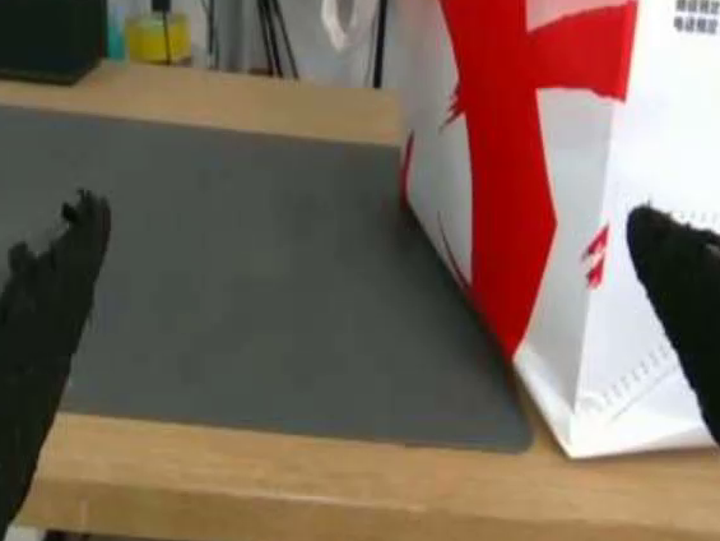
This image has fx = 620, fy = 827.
Of the spot at pixel [477, 269] and the spot at pixel [168, 472], the more remote from the camera is the spot at pixel [477, 269].
Between the bag near [672, 42] and the spot at pixel [326, 356], the one closer to the camera is the bag near [672, 42].
Between the spot at pixel [203, 160] and the spot at pixel [450, 318], the greater distance from the camera belongs to the spot at pixel [203, 160].
From where the picture was taken, the spot at pixel [667, 8] is about 25.9 cm away.
Measured point to point, the spot at pixel [326, 356] and the bag near [672, 42] are 20.6 cm apart.
The depth of the spot at pixel [326, 458] is 29.1 cm.
